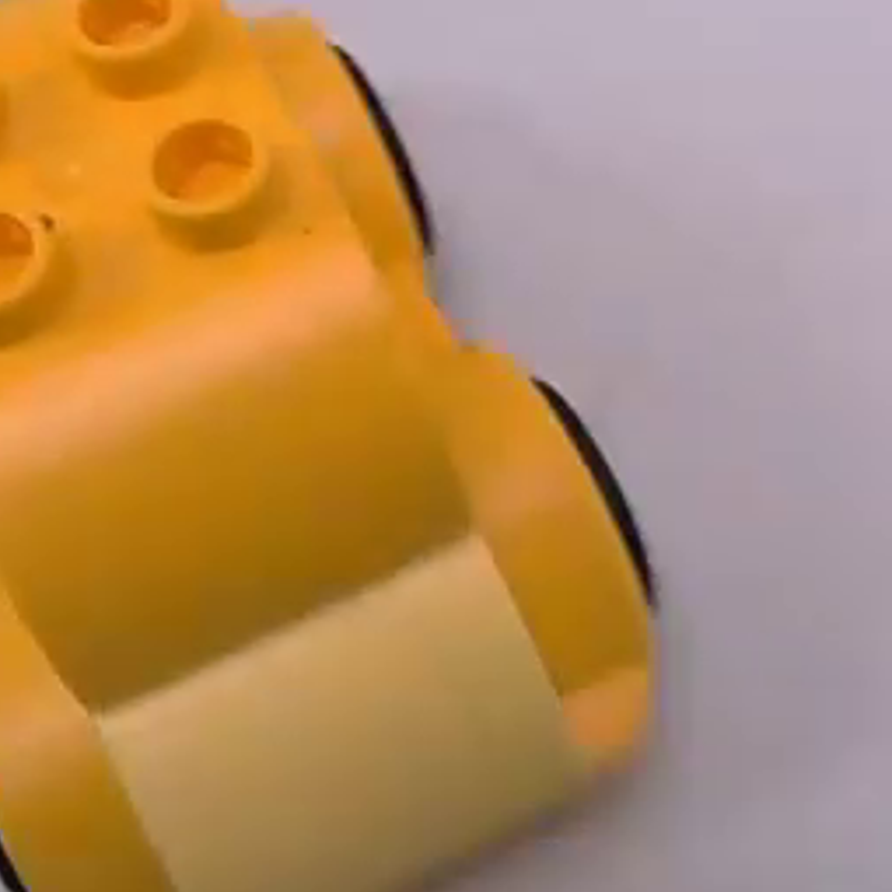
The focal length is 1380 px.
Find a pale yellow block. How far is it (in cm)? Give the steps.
Position in the image: (365, 746)
Opposite edges: (159, 851), (541, 662)
Size in pixels = √((541 − 159)² + (851 − 662)²) = 426 px
Actual size ≈ 3.2 cm
Distance from the camera = focal length × actual size ÷ size in pixels = 1380 × 3.2 ÷ 426 = 10.4 cm
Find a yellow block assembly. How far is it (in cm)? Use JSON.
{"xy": [295, 613], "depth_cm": 10.1}
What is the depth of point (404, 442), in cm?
9.7
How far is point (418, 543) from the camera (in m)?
0.10
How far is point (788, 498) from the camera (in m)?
0.14
